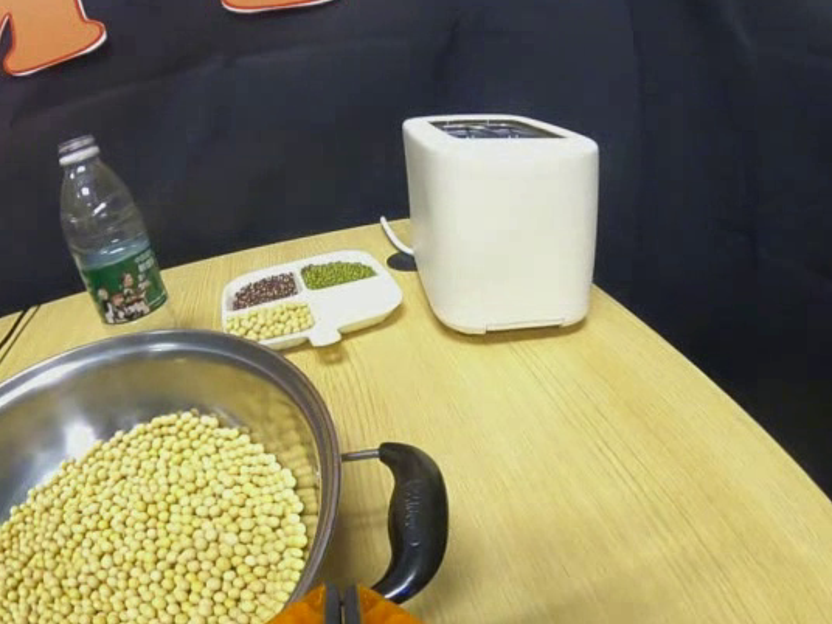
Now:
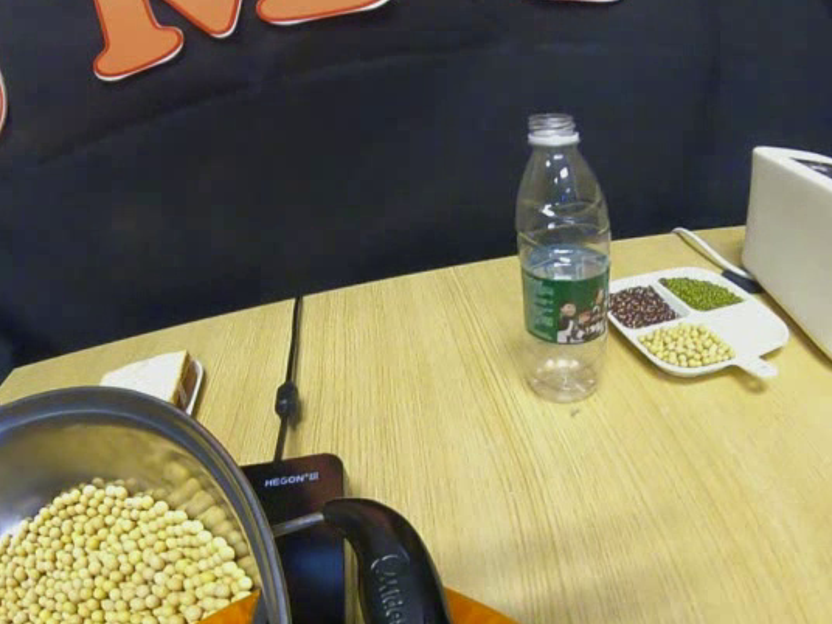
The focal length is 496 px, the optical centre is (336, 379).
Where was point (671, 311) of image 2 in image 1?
[292, 292]
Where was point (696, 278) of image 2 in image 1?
[347, 261]
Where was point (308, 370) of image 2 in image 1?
[3, 358]
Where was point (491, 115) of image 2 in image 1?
[195, 128]
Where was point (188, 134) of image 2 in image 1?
out of view
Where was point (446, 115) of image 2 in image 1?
[151, 135]
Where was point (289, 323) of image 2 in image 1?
[18, 324]
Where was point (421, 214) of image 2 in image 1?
hidden
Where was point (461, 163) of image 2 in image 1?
[167, 177]
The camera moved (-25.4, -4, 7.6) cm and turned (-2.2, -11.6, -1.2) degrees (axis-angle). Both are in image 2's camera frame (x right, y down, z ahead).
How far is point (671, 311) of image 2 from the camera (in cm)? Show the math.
Match in image 1: (292, 292)
Lens distortion: too large to triangulate
Depth by eye ≈ 37.0 cm
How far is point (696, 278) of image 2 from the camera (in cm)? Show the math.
Match in image 1: (347, 261)
Lens distortion: too large to triangulate
Depth by eye ≈ 40.4 cm
